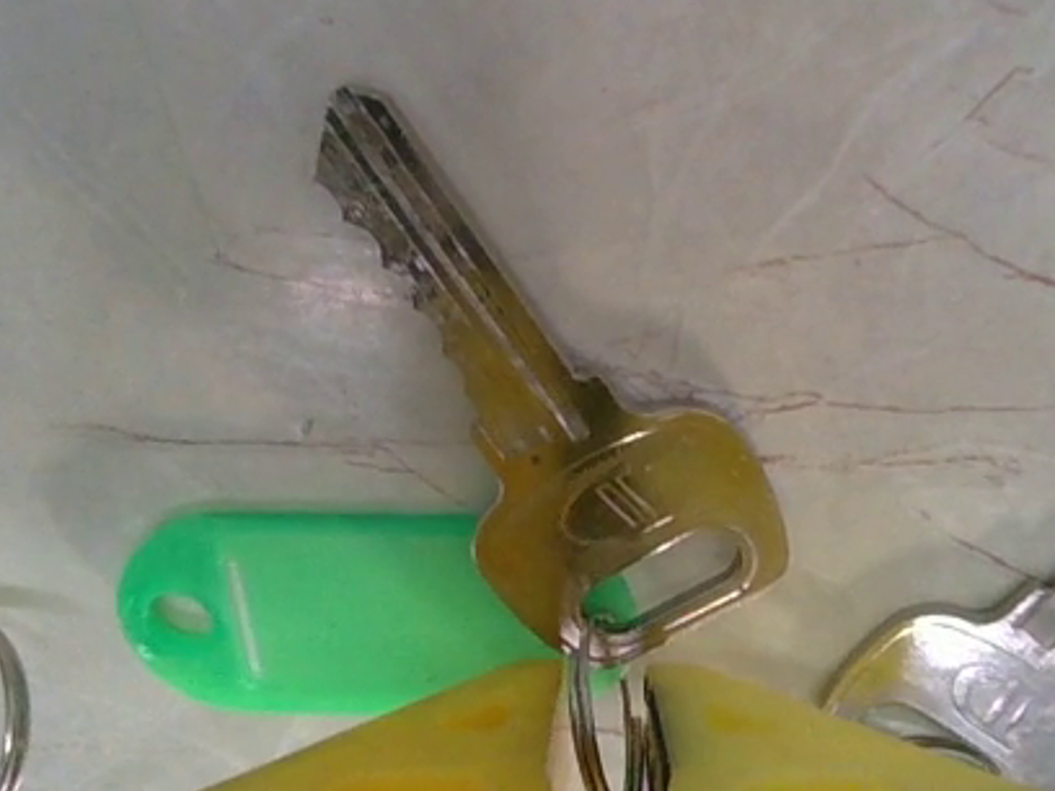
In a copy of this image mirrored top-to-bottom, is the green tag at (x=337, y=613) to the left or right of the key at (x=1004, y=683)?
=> Left.
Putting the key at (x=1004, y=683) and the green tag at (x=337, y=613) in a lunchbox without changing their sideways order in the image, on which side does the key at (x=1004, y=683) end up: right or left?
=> Right.
